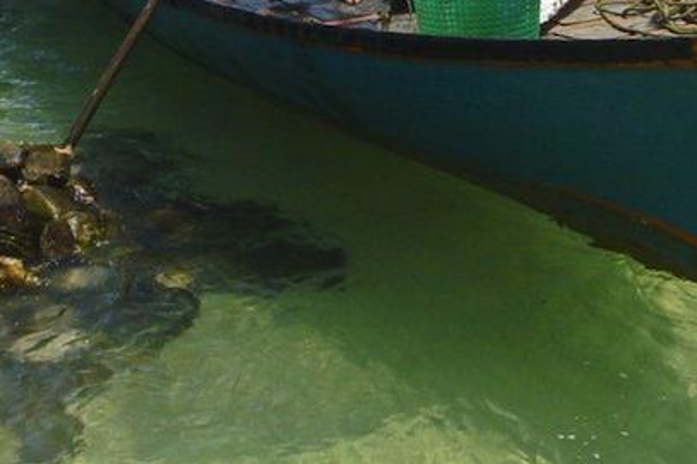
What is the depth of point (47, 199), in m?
6.56
